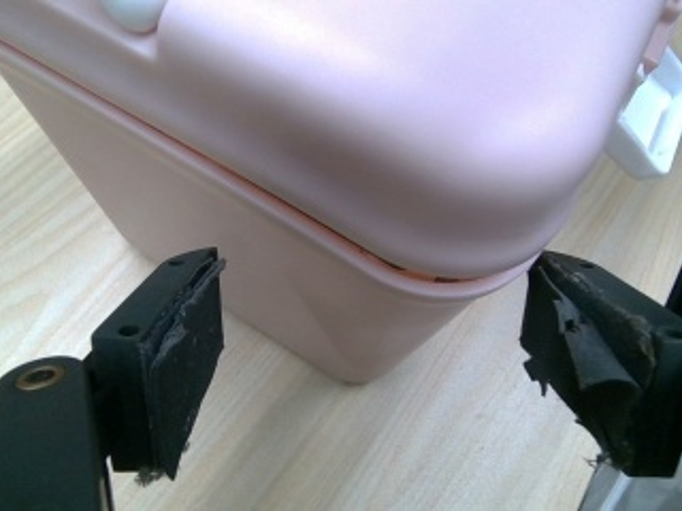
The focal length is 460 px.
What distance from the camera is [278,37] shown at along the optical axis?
0.077 m

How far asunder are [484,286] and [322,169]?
0.039 meters

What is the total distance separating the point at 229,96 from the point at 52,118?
7.9 cm

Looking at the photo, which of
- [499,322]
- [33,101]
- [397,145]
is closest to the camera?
[397,145]

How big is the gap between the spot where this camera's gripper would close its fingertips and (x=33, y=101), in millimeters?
108

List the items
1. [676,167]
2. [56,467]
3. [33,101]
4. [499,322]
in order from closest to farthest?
[56,467], [33,101], [499,322], [676,167]

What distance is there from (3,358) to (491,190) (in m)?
0.212

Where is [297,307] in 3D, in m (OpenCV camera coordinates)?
(-0.014, 0.016, 0.146)

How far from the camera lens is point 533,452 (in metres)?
0.199

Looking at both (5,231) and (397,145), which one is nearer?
(397,145)

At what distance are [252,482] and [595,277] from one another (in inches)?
6.02

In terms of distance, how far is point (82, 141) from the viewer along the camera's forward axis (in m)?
0.132

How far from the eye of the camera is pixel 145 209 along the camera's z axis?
151 mm

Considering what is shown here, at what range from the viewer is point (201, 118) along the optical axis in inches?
3.57

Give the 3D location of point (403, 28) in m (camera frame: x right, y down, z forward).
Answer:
(0.011, -0.039, 0.080)

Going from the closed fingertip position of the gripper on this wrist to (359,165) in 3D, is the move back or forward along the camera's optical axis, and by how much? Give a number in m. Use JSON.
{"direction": "back", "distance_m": 0.035}

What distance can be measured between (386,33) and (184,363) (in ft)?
0.219

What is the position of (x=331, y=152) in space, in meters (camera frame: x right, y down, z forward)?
(-0.002, -0.018, 0.080)

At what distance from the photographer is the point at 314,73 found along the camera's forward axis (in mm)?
76

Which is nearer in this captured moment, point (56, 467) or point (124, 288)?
point (56, 467)

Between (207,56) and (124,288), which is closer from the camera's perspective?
(207,56)

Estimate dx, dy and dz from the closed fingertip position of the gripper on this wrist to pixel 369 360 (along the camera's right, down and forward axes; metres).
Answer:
(0.002, 0.029, 0.045)

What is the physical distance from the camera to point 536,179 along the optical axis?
0.075m

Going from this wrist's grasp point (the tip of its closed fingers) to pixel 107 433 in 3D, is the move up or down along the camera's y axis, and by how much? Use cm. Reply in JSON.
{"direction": "down", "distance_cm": 1.9}

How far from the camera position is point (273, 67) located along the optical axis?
0.077 meters

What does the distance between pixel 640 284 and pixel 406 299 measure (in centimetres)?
19.9

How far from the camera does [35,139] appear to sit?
24.1 centimetres
